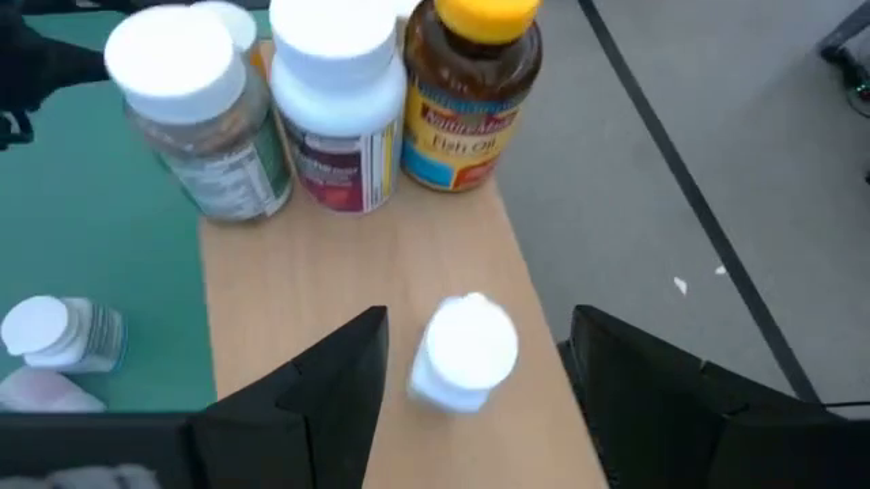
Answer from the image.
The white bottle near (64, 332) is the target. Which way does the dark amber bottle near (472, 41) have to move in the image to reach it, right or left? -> Left
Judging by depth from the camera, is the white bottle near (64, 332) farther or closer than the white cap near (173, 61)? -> Farther
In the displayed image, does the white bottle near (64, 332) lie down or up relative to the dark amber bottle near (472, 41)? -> Down
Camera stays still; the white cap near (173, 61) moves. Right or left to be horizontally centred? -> Right
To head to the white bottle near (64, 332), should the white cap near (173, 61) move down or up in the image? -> Down
